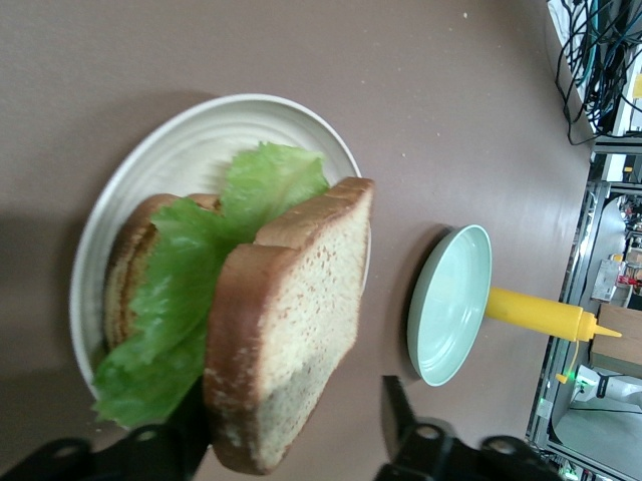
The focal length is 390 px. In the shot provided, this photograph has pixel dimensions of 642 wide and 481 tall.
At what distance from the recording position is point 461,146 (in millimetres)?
467

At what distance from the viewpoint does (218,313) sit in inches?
4.30

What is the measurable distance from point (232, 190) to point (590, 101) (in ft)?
3.871

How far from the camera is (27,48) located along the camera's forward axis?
0.149m

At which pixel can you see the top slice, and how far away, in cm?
(291, 331), 12.7 cm

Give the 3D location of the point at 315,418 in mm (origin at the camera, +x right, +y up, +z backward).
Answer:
(-8, -154, -343)

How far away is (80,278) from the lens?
6.43 inches

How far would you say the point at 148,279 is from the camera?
0.577ft

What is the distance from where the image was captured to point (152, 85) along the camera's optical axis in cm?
18.7

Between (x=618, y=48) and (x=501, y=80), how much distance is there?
28.84 inches

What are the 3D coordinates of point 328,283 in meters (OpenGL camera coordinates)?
(0.002, -0.015, -0.156)

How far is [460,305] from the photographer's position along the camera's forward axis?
1.795 feet

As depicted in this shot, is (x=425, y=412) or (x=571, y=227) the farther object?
(x=571, y=227)

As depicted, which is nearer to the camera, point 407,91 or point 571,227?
point 407,91

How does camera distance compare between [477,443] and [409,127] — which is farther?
[477,443]

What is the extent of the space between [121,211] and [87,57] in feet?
0.219

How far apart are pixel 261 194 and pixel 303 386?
0.333ft

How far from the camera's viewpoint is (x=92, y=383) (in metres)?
0.173
